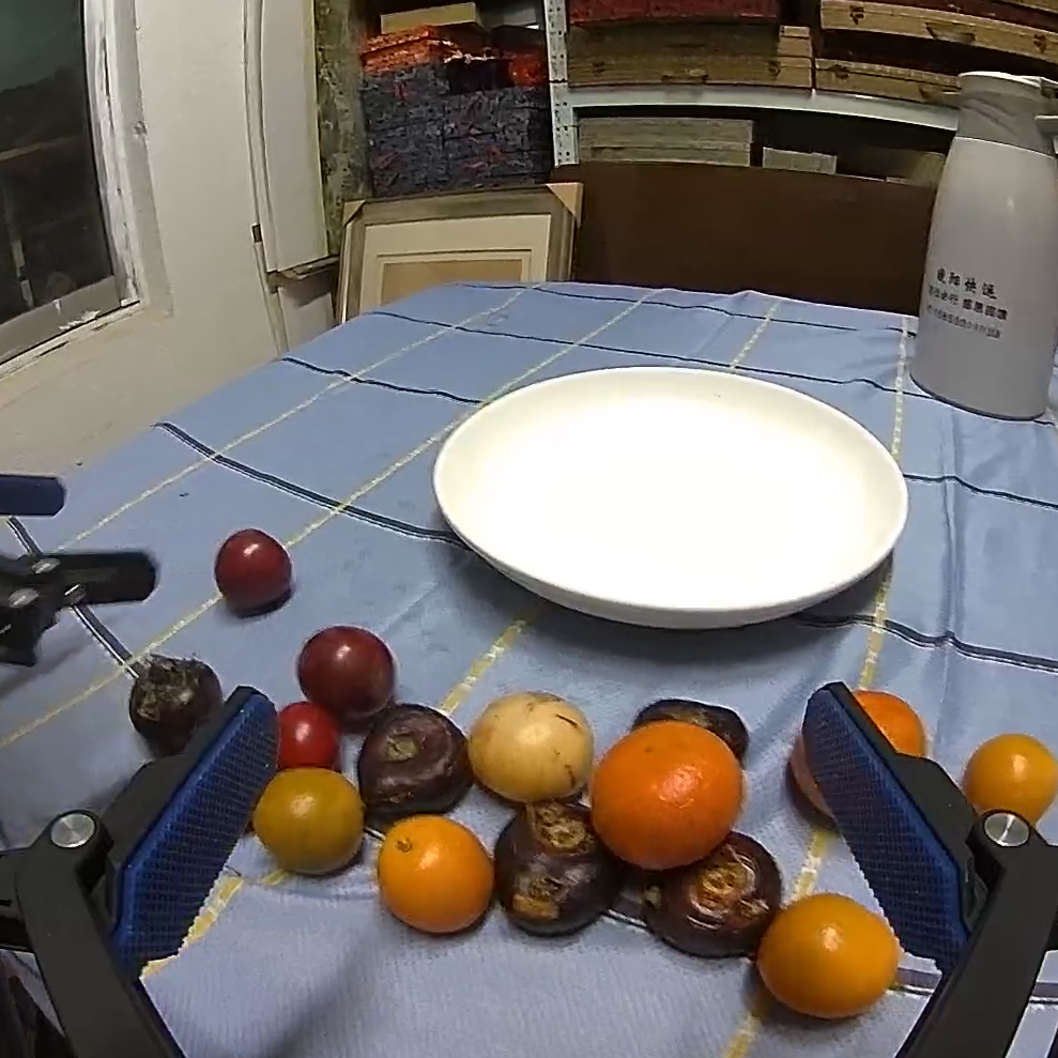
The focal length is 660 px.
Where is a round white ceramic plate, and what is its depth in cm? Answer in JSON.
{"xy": [637, 494], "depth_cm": 37.6}
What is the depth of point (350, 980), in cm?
15.1
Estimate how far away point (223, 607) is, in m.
0.315
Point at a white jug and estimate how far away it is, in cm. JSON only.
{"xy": [994, 291], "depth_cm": 42.2}
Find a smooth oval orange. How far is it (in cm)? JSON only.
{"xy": [667, 788], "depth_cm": 15.9}
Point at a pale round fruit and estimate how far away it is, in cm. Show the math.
Pixel: (530, 746)
Edges: (469, 748), (593, 748)
Apparent span = 593 - 469 = 124 px
True span ~ 4.1 cm
Depth = focal length * true span / apparent span = 660 * 4.1 / 124 = 21.8 cm
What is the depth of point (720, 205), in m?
1.223
